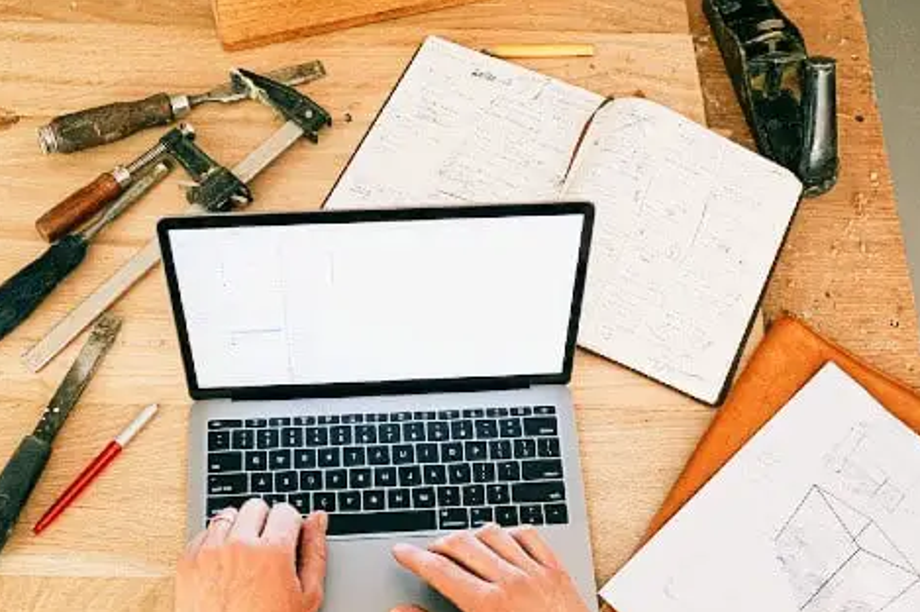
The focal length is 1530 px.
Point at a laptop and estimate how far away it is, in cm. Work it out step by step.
Location: (387, 387)
Edges: (159, 226), (587, 524)
Apparent span = √((587 − 159)² + (524 − 226)²) = 522 px
Physical span ≈ 38.8 cm
Depth = focal length × physical span ÷ apparent span = 1530 × 38.8 ÷ 522 = 113.7 cm
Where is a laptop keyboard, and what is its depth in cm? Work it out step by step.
Location: (397, 469)
Edges: (208, 465), (562, 469)
Apparent span = √((562 − 208)² + (469 − 465)²) = 354 px
Physical span ≈ 26.5 cm
Depth = focal length × physical span ÷ apparent span = 1530 × 26.5 ÷ 354 = 114.5 cm
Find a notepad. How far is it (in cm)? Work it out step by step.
Location: (616, 163)
Edges: (393, 93), (762, 293)
Apparent span = √((762 − 393)² + (293 − 93)²) = 420 px
Physical span ≈ 34.3 cm
Depth = focal length × physical span ÷ apparent span = 1530 × 34.3 ÷ 420 = 124.9 cm
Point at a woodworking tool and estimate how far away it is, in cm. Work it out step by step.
Location: (197, 195)
Edges: (28, 367), (310, 101)
Apparent span = √((310 − 28)² + (367 − 101)²) = 388 px
Physical span ≈ 31.5 cm
Depth = focal length × physical span ÷ apparent span = 1530 × 31.5 ÷ 388 = 124.2 cm
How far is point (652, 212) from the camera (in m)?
1.240
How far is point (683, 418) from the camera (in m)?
1.187
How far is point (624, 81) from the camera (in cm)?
132.0
